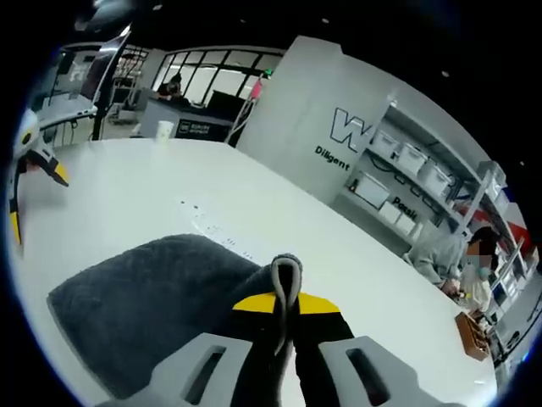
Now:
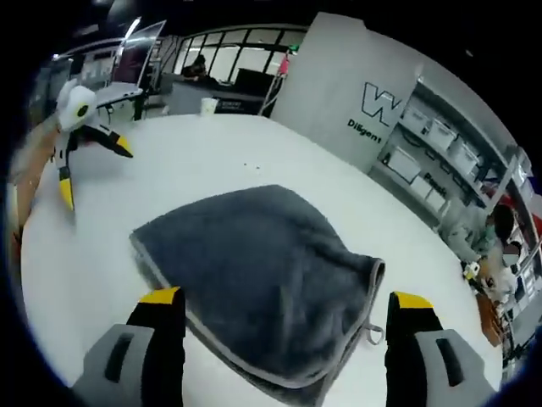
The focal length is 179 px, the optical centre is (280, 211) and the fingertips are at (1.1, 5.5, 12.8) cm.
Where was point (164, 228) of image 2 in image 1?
[78, 290]
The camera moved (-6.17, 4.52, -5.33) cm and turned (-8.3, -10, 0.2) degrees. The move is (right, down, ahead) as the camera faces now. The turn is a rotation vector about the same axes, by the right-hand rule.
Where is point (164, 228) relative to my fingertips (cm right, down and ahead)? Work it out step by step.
Match in image 1: (78, 290)
Lens distortion: too large to triangulate
Depth ~ 16.5 cm
Right of the camera ~ -12.7 cm
Down from the camera ~ 1.9 cm
Offset = (right, down, depth) - fingertips = (-12.7, 1.9, 16.5) - (1.1, 5.5, 12.8) = (-13.8, -3.6, 3.7) cm
Would the fingertips close on that exact spot? no
